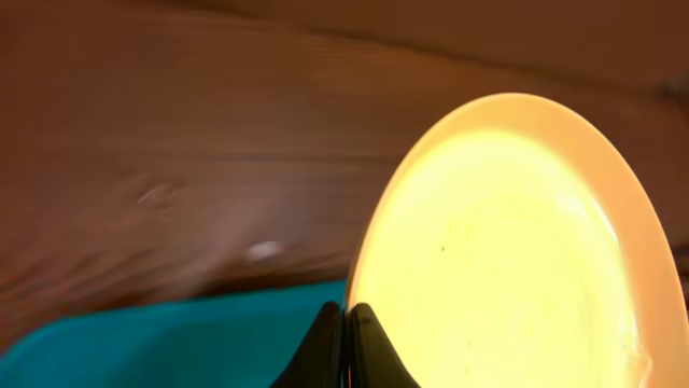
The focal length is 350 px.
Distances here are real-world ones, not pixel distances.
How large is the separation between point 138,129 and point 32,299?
15.1 centimetres

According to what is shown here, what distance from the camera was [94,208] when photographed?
279 millimetres

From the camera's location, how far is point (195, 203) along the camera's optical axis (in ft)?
1.017

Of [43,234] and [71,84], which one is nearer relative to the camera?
[43,234]

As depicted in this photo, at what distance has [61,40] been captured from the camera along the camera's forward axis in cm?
30.5

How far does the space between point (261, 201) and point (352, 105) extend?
16.0 cm

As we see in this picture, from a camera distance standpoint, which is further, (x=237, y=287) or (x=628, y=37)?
(x=628, y=37)

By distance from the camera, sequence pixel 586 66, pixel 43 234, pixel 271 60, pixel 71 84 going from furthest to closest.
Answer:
1. pixel 586 66
2. pixel 271 60
3. pixel 71 84
4. pixel 43 234

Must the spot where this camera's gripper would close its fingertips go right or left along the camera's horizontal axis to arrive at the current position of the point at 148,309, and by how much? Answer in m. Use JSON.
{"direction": "left", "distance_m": 0.151}

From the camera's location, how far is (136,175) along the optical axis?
0.976 feet

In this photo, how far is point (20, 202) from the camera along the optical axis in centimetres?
26.1

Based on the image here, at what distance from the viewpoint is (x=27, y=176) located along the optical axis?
26.7cm

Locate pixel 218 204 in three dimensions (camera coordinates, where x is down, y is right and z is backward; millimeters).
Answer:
(8, -116, -317)

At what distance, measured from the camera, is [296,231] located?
1.111 feet

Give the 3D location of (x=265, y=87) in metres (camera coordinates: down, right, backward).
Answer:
(-0.114, -0.085, -0.370)

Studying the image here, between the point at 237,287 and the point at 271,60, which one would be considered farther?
the point at 271,60

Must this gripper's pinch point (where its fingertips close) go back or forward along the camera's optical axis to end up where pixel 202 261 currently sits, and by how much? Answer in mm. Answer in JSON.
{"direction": "forward", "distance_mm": 204}

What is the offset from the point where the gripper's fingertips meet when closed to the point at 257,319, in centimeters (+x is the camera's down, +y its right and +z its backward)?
(7.3, -7.5, -20.5)

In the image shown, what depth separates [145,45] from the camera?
0.332m

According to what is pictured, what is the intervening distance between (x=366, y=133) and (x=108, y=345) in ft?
1.012

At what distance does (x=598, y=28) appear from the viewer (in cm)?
64.4

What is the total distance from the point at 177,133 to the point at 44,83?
0.354 feet

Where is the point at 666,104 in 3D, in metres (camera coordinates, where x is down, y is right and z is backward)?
(-0.191, 0.673, -0.726)

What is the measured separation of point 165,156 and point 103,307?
0.429 ft

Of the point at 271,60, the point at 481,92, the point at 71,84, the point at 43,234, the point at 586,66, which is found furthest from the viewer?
the point at 586,66

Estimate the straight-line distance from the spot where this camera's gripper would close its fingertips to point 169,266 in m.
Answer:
0.242

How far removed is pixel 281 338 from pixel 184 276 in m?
0.098
